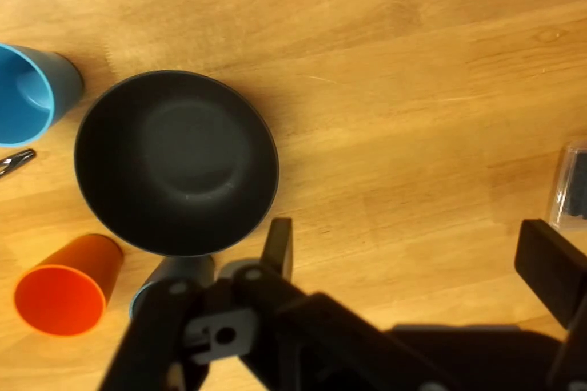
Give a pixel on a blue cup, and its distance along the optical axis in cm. column 20, row 92, 38.2 centimetres
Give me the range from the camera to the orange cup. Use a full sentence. The z-distance from the camera to the orange cup is 43.4 centimetres.
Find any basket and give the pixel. I can't see the basket here.
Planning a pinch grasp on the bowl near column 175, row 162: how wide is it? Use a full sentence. To fit around the bowl near column 175, row 162, the fingers should spread 17.0 centimetres.
